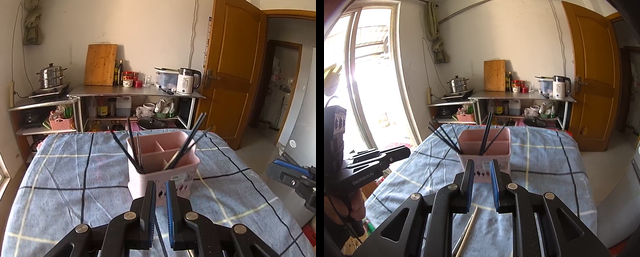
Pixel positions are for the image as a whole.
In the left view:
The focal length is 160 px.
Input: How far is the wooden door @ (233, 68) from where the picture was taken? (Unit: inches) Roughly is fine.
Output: Roughly 57 inches.
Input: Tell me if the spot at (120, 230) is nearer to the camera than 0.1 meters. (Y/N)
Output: Y
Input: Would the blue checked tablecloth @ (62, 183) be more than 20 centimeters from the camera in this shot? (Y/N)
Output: Y
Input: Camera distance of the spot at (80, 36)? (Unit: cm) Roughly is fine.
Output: Its depth is about 130 centimeters.
